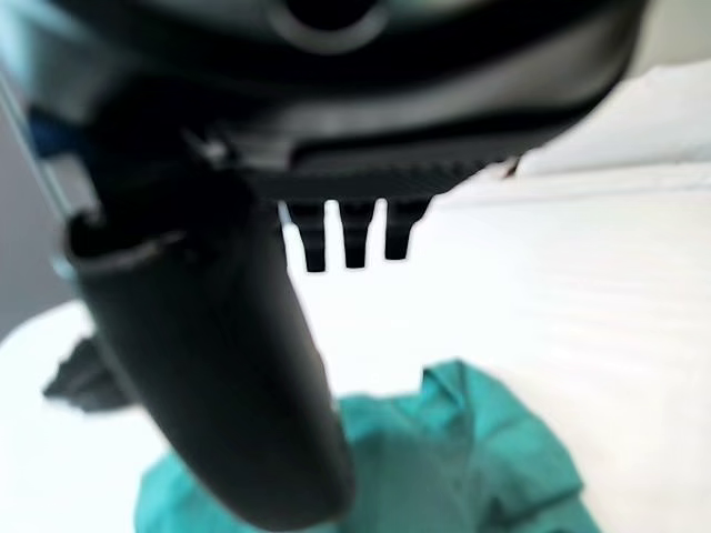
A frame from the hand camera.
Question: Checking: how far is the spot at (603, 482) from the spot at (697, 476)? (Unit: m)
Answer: 0.055 m.

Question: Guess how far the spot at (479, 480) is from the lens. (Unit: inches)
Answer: 8.8 in.

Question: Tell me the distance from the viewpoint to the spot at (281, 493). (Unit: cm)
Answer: 7.7 cm.

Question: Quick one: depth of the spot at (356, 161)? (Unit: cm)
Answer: 5.2 cm.

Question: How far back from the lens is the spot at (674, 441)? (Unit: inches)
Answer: 9.5 in.

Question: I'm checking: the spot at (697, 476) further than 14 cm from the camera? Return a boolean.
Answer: True

